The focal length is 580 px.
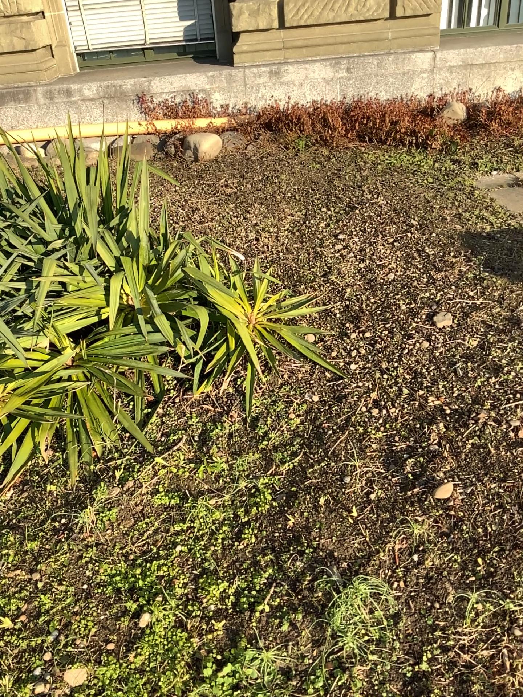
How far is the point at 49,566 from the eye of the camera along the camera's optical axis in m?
1.59

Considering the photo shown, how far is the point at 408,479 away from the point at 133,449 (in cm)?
89

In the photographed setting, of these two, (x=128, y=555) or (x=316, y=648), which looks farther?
(x=128, y=555)

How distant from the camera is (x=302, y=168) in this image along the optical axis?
4.47m

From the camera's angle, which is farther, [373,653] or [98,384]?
[98,384]

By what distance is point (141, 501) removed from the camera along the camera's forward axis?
68.6 inches

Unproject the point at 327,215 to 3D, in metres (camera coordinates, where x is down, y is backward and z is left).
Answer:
(-0.78, -3.56, -0.41)

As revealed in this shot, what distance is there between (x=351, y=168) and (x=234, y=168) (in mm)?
913

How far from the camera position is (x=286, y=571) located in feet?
4.92

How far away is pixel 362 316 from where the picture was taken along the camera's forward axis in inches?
98.5

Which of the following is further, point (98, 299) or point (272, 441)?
point (98, 299)

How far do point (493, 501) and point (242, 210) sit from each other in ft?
8.55

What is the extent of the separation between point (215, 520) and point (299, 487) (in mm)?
268

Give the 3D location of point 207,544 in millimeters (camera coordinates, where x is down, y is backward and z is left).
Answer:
(567, -1605, 148)

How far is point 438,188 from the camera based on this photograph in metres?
3.93

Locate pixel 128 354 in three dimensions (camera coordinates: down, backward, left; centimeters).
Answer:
(5, -214, 49)

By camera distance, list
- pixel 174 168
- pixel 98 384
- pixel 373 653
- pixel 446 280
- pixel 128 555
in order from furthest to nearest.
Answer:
pixel 174 168
pixel 446 280
pixel 98 384
pixel 128 555
pixel 373 653

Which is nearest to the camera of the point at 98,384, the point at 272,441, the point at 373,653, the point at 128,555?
the point at 373,653

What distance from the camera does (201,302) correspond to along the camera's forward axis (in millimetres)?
2389

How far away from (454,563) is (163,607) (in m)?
0.75

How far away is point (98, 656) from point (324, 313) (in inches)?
63.2

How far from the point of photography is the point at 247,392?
6.92ft

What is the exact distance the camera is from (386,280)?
109 inches
